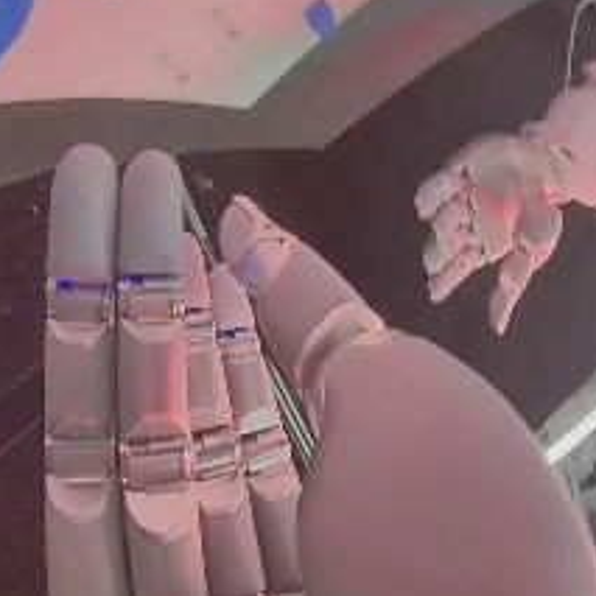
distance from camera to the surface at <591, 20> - 56.1 centimetres
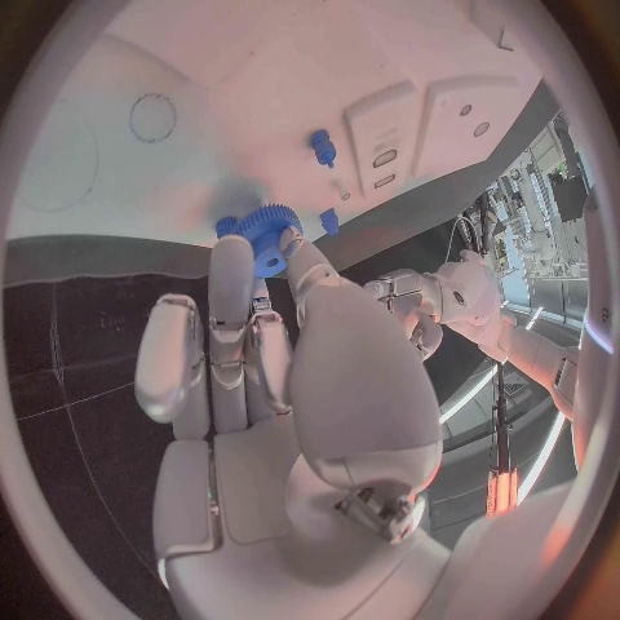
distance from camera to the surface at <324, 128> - 9.4 centimetres
